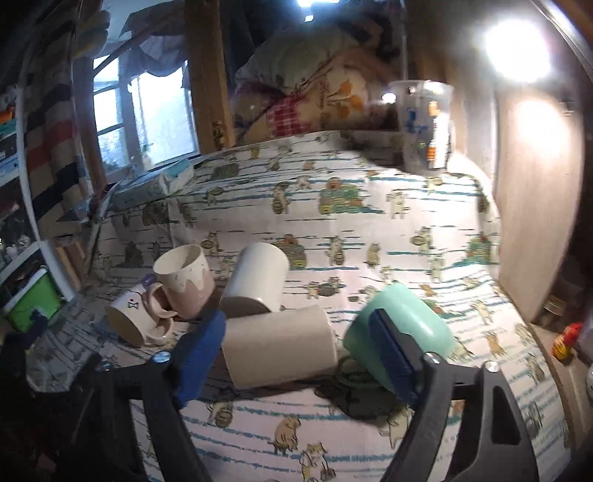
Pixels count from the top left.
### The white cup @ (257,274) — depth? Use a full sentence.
The camera is separated from the white cup @ (257,274) by 28.0 cm.

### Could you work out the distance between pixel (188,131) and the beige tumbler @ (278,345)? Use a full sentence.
distance from pixel (188,131) to the beige tumbler @ (278,345) is roughly 194.2 cm

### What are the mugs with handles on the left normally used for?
They're for drinking hot drinks like tea or coffee.

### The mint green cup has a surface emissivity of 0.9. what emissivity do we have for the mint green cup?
0.9

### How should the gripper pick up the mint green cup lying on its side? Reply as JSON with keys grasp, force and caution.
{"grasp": "close the fingers across the sides of the cup body", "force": "gentle", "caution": "it can roll on the cloth, so approach slowly"}

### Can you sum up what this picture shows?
A two-fingered gripper reaches over several mugs and cups lying on their sides on a cloth printed with cartoon animals, with a window and shelves behind.

